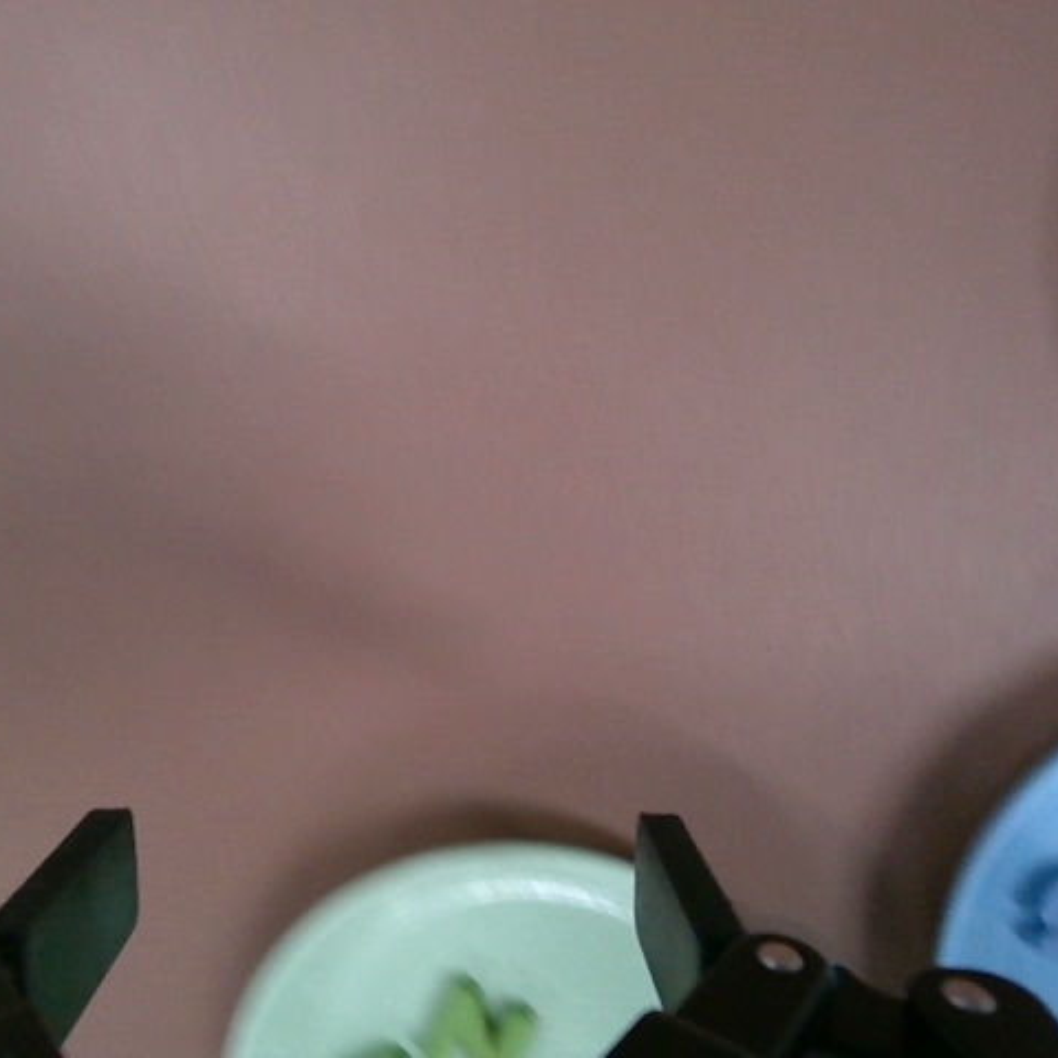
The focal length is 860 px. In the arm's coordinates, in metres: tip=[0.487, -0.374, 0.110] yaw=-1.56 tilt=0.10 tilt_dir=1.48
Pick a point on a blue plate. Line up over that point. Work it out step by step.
Blue plate: at (1041, 913)
Where the gripper would land: (444, 697)
Offset right in the picture ≈ 0.182 m
Offset up in the picture ≈ -0.064 m
Picture right, in the arm's axes = (cos(yaw), sin(yaw)) = (cos(-1.56), sin(-1.56)) = (0.011, -1.000)
Picture up, in the arm's axes = (-sin(yaw), cos(yaw)) = (1.000, 0.011)
Move = offset right × picture right + offset up × picture up = 0.182 × (0.011, -1.000) + (-0.064) × (1.000, 0.011) = (-0.062, -0.183) m
Target = tip + move = (0.487, -0.374) + (-0.062, -0.183) = (0.425, -0.557) m
Distance to move = √((-0.062)² + (-0.183)²) = 0.193 m
Lined up before moving (within 0.02 m)? 0.193 ≥ 0.02, so no
